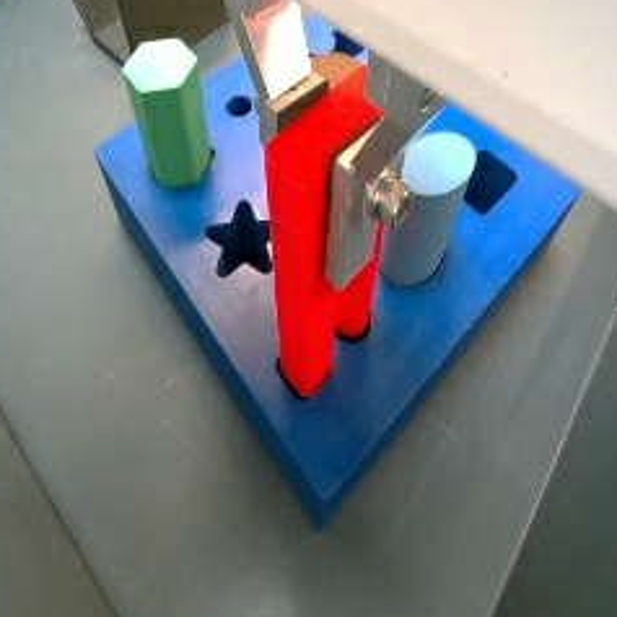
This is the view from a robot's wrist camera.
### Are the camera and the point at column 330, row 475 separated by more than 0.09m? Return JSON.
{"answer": true}

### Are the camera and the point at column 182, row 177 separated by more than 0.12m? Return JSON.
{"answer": true}

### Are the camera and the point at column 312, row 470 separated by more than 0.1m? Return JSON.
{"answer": true}

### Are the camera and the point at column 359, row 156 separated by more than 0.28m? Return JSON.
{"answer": false}

